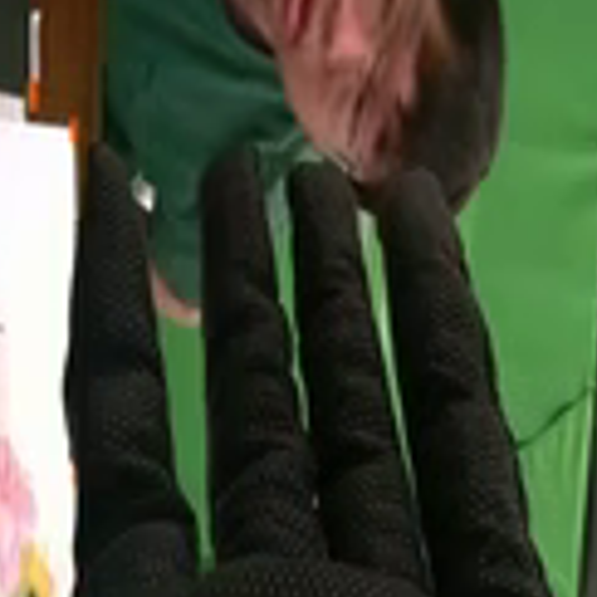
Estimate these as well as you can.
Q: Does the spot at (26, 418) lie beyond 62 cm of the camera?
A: No.
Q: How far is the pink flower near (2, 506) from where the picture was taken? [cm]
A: 32.4 cm.
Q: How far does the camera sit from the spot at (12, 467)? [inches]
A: 13.2 in.
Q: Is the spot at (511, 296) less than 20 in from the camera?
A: No.
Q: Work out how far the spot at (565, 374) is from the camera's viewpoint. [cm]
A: 133.0 cm.
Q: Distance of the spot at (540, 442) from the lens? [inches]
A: 53.9 in.
